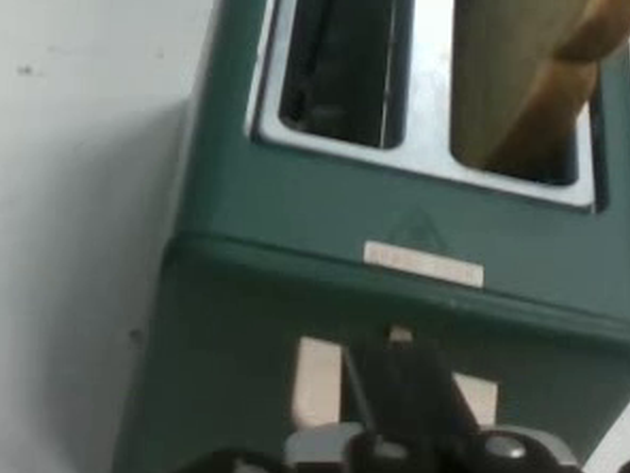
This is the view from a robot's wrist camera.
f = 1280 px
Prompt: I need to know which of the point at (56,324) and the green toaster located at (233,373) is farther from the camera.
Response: The point at (56,324).

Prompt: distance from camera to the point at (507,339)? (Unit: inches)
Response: 13.0 in.

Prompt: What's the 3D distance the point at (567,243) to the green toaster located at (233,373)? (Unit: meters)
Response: 0.094 m.

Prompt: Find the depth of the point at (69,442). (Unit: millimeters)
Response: 449 mm.

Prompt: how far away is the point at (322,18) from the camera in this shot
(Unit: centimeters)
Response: 48.2 cm.

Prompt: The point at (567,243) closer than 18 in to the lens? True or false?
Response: True.

